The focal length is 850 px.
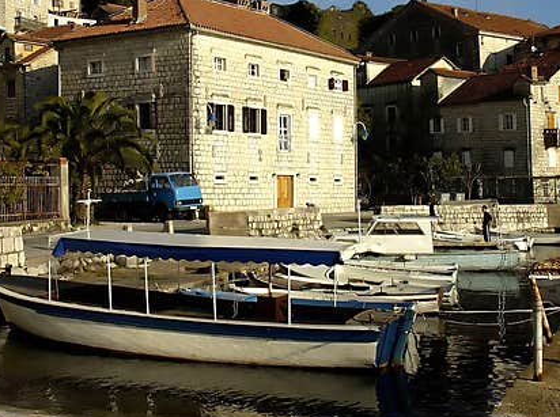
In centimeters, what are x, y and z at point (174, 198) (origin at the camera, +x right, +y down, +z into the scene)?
(-411, -39, 3338)

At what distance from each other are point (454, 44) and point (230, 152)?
3282cm

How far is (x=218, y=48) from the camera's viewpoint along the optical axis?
37.7 metres

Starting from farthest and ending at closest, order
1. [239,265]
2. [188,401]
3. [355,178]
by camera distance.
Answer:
[355,178] → [239,265] → [188,401]

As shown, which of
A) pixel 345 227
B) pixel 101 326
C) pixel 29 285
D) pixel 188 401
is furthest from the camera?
pixel 345 227

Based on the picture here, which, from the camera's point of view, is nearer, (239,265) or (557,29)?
(239,265)

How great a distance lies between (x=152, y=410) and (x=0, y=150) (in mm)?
20909

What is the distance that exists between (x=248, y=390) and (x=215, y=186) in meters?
23.3

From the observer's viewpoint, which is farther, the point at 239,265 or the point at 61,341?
the point at 239,265

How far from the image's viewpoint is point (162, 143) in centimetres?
3719

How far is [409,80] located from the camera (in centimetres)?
5695

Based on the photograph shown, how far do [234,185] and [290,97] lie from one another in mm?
6102

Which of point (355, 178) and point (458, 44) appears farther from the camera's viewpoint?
point (458, 44)

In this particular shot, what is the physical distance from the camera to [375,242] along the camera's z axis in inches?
1080

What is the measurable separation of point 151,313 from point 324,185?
2610cm

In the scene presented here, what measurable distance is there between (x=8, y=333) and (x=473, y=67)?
50.8 meters

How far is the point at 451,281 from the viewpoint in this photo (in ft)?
73.6

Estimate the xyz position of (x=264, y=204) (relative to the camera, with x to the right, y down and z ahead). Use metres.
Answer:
(-0.72, -0.22, 39.80)

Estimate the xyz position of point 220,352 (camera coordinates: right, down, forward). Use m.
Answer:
(-1.10, 2.66, 16.14)

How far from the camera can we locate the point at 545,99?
53978 mm

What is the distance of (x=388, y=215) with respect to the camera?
38.7m

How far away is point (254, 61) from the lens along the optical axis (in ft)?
130

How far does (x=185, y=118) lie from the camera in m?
36.4
